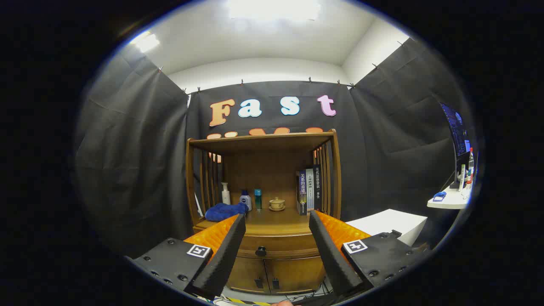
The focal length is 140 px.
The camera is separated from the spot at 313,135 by 0.5m.
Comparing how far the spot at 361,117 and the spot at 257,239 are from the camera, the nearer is the spot at 257,239.
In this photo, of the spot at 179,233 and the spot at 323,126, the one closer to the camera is the spot at 179,233.
